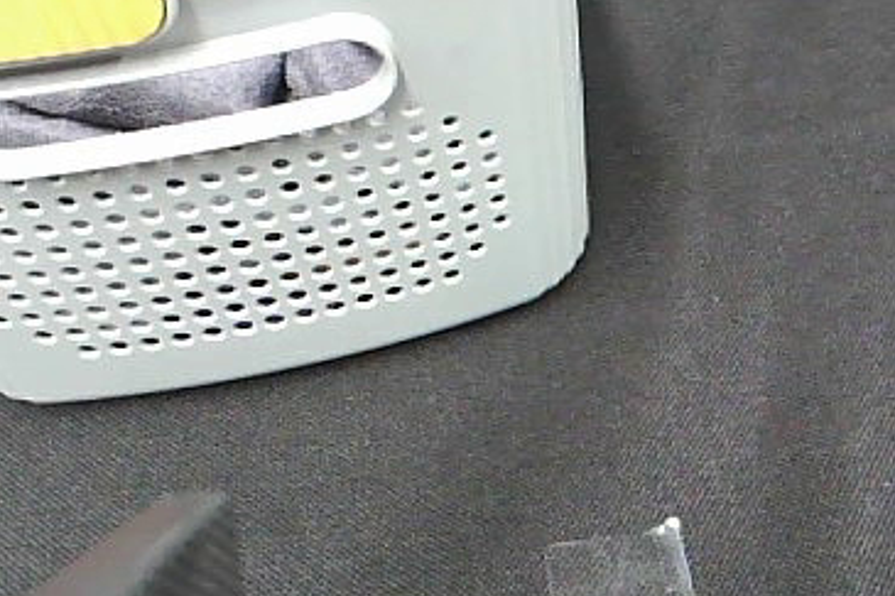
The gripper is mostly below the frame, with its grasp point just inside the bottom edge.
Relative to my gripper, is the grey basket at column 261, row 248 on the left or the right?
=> left
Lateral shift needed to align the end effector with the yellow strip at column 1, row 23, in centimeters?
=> 14.4 cm to the left
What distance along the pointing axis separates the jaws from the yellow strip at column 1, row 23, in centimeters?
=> ~19.1 cm
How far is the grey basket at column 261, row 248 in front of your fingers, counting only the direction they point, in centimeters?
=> ~25.8 cm
